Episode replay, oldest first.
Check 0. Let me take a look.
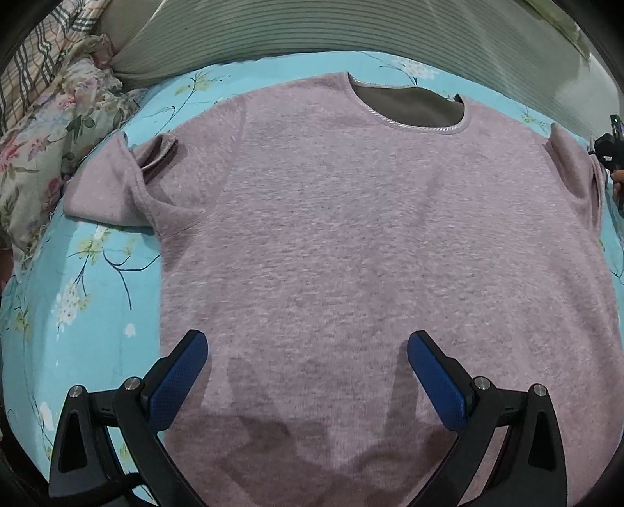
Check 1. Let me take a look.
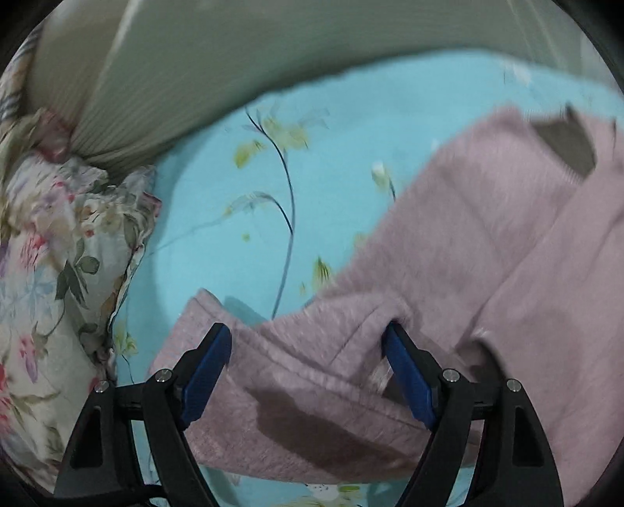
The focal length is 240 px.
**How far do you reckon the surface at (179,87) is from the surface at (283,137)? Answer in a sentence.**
The real-world distance between the surface at (179,87) and the surface at (283,137) is approximately 14.9 centimeters.

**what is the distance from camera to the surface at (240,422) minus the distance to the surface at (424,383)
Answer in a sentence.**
The surface at (240,422) is farther from the camera than the surface at (424,383) by 4.3 centimeters.

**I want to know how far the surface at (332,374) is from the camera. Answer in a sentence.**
The camera's distance to the surface at (332,374) comes out to 11.0 centimeters.

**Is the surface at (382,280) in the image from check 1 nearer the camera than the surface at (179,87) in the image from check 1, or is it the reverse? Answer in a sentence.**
The nearer to the camera, of the surface at (382,280) in the image from check 1 and the surface at (179,87) in the image from check 1, is the surface at (382,280) in the image from check 1.

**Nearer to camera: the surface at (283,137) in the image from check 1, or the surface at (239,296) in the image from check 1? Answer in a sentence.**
Between the surface at (283,137) in the image from check 1 and the surface at (239,296) in the image from check 1, the one that comes first in depth is the surface at (239,296) in the image from check 1.

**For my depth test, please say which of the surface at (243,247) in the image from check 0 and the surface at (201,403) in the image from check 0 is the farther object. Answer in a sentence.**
Between the surface at (243,247) in the image from check 0 and the surface at (201,403) in the image from check 0, the one lying at greater depth is the surface at (243,247) in the image from check 0.

